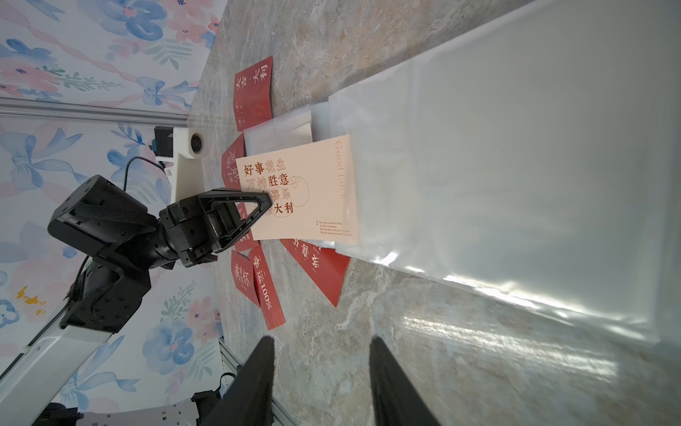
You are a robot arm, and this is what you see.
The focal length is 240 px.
[INFO] range to the point at x=153, y=306: 730 mm
[INFO] the point at x=181, y=365 depth (from camera): 756 mm
[INFO] camera-to-point at x=479, y=309 distance: 168 mm
[INFO] the point at x=334, y=345 depth: 307 mm
[INFO] camera range to the point at x=220, y=368: 818 mm
[INFO] depth of the point at x=588, y=177: 112 mm
[INFO] the point at x=565, y=263 depth: 122 mm
